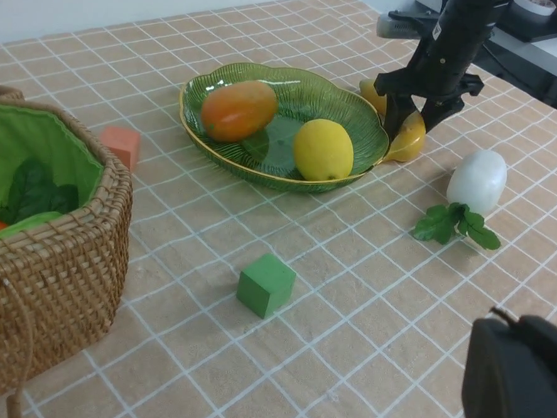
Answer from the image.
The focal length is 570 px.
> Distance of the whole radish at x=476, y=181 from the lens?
~589 millimeters.
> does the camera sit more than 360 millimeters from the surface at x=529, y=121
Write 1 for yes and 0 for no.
1
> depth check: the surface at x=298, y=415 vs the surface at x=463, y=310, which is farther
The surface at x=463, y=310.
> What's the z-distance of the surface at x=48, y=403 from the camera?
~376 millimeters.
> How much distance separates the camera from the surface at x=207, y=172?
~588 millimeters.
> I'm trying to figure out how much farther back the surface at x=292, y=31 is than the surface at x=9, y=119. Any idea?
~476 millimeters.
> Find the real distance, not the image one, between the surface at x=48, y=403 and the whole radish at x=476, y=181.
~445 millimeters.
